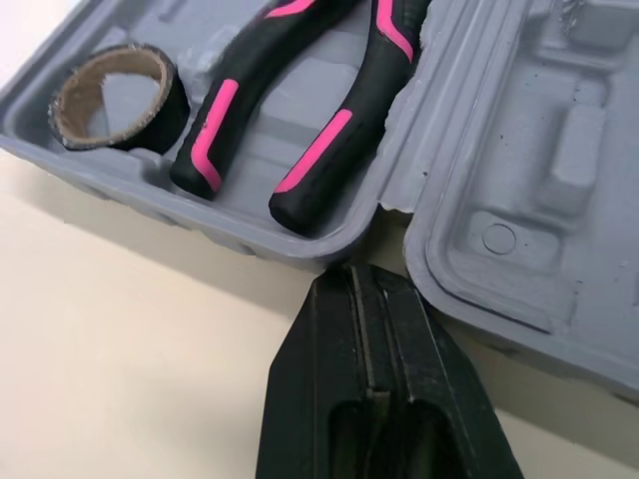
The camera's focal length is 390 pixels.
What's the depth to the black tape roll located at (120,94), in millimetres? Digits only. 119
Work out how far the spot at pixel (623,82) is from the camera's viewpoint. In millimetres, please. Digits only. 104
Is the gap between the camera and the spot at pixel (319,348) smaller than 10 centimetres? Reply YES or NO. YES
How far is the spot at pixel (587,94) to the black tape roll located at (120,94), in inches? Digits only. 5.4
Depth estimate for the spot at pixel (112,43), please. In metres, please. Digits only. 0.132
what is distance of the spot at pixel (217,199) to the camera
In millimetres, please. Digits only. 106
